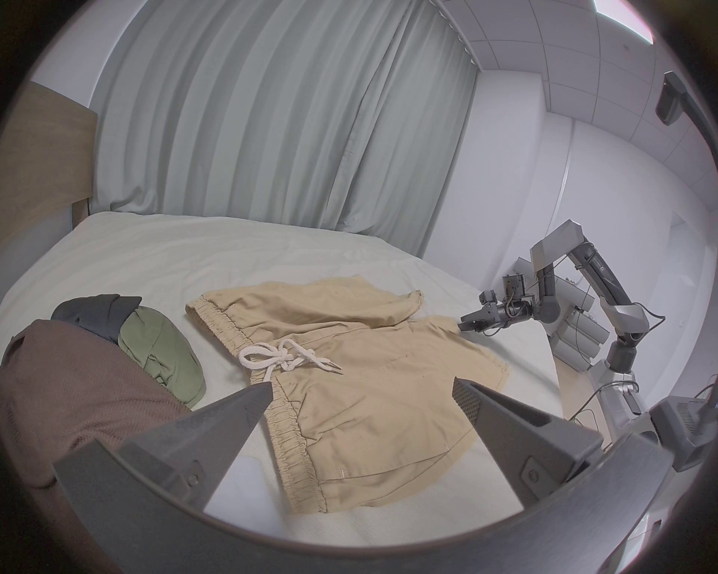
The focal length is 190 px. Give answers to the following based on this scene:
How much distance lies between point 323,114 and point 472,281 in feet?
6.903

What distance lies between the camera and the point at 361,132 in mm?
1079

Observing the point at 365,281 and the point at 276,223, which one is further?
the point at 276,223

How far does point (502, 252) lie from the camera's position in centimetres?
189.9

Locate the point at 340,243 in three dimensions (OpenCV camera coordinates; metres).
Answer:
(-0.101, -0.233, 1.024)

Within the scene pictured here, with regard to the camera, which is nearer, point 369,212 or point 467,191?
point 369,212

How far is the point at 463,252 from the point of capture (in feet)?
6.608

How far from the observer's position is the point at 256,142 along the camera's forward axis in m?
0.799

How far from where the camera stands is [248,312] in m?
0.251

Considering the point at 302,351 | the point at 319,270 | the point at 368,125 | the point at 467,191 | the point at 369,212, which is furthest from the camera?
the point at 467,191

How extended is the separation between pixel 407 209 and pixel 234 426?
1971 millimetres

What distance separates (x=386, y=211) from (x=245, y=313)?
1602mm

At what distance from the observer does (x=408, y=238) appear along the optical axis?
6.525 feet

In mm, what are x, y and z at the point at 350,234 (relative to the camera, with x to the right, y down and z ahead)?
(-63, -400, 1438)

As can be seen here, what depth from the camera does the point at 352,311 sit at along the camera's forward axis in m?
0.330

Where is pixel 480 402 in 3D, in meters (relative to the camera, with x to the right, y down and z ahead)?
(0.053, 0.050, 0.067)

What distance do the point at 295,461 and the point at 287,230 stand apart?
102.9 centimetres

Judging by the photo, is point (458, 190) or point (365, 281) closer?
point (365, 281)

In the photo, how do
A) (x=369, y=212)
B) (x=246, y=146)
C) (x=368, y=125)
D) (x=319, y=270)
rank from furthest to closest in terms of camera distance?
(x=369, y=212), (x=368, y=125), (x=246, y=146), (x=319, y=270)

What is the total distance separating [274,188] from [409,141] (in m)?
1.173

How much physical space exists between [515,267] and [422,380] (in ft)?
7.960

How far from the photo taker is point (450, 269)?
2123 millimetres

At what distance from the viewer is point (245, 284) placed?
0.379 meters
